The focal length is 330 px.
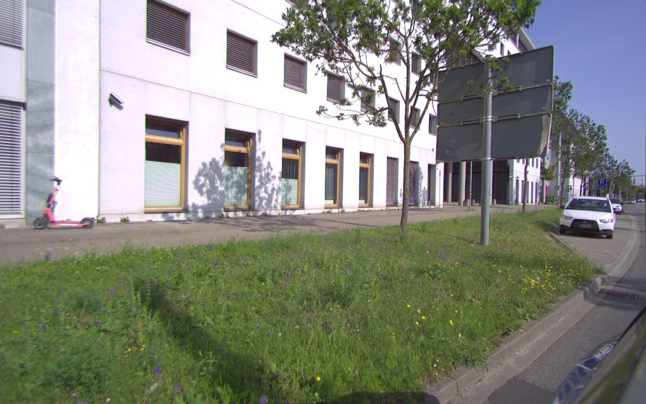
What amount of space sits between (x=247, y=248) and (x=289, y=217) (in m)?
6.47

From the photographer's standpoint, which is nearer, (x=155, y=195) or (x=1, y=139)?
(x=1, y=139)

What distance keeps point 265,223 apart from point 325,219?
257 centimetres

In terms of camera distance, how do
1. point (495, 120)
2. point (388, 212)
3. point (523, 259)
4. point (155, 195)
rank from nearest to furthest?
point (523, 259), point (495, 120), point (155, 195), point (388, 212)

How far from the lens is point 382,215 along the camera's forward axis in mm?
14862

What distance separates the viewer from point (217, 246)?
560 cm

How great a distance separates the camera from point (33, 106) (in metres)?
8.21

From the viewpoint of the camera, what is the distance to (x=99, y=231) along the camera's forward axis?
7.72 meters

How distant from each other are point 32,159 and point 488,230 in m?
12.8

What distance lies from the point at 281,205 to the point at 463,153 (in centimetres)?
784

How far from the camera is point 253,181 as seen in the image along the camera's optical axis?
1316 centimetres

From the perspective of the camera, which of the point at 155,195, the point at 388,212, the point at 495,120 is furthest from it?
the point at 388,212

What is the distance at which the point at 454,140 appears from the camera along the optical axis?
30.6ft

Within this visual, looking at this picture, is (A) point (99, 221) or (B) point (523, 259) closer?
(B) point (523, 259)

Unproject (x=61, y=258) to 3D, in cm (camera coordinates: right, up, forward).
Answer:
(-336, -75, 436)

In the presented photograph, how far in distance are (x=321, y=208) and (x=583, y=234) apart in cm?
1047

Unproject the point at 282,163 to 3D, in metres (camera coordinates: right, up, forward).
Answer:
(-1.86, 1.74, 17.21)

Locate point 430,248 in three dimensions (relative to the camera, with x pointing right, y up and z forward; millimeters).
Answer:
(2359, -1029, 7068)

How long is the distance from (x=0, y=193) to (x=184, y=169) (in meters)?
4.59

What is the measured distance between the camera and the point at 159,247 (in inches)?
207

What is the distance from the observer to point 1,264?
3993 millimetres

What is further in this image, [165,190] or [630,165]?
[630,165]

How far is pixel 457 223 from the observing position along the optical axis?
11665 millimetres
